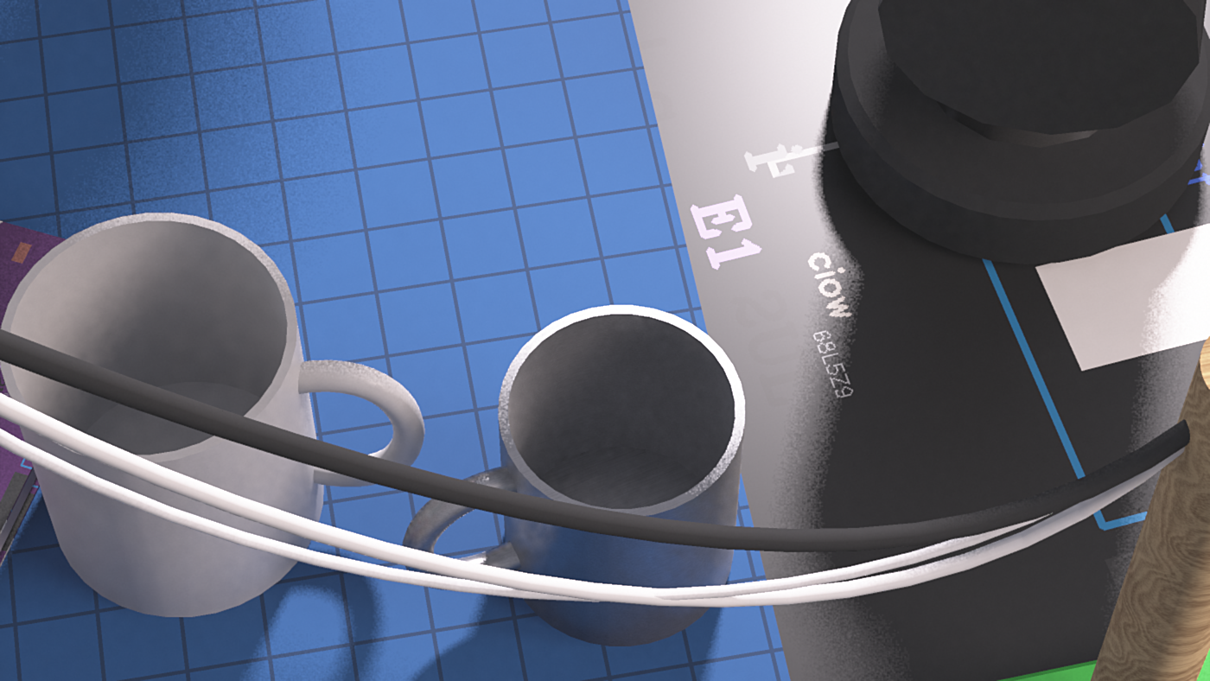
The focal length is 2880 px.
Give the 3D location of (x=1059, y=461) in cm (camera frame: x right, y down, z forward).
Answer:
(15.3, 4.1, 96.7)

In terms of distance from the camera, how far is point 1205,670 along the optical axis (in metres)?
0.91

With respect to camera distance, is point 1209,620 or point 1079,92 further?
point 1079,92

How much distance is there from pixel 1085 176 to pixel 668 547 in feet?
0.71

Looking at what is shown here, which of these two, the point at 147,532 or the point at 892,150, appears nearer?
the point at 147,532

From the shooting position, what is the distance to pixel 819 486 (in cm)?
96.1

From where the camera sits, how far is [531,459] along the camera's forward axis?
93.9 cm

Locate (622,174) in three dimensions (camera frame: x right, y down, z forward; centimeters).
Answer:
(0.6, -5.9, 102.8)

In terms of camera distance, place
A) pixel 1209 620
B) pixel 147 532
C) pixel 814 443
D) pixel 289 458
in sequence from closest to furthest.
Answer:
pixel 289 458 → pixel 1209 620 → pixel 147 532 → pixel 814 443

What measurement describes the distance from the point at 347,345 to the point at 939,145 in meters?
0.21

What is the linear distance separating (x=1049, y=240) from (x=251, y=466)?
0.969 feet

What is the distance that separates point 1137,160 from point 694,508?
0.754 ft

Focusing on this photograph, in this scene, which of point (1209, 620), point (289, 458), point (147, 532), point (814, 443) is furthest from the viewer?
point (814, 443)

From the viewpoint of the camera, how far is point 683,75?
1052 millimetres

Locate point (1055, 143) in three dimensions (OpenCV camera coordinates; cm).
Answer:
(15.6, -6.8, 99.3)

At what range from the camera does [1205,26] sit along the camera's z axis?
1.06m

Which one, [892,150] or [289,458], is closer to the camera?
[289,458]

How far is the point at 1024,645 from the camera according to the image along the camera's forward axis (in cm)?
93.0

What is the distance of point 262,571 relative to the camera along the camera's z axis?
36.54 inches

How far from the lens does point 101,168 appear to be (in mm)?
1029

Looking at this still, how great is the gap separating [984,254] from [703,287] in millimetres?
99

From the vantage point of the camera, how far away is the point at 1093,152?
99.1 cm

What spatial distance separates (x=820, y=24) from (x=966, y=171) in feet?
0.35
